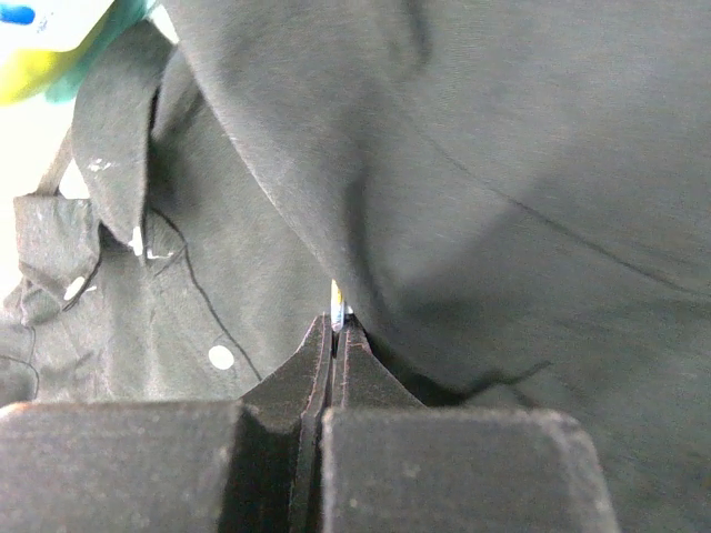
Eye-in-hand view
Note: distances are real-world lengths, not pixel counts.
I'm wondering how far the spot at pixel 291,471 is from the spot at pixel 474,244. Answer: I get 95 mm.
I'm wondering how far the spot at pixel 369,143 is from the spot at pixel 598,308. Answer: I get 83 mm.
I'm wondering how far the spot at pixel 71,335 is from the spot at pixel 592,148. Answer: I get 312 mm.
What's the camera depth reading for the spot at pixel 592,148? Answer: Roughly 110 mm.
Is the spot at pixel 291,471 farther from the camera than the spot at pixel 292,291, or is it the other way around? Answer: Farther: the spot at pixel 292,291
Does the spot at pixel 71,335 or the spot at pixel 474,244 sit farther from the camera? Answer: The spot at pixel 71,335 lies farther out.
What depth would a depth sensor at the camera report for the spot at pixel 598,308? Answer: It's roughly 122 mm from the lens.
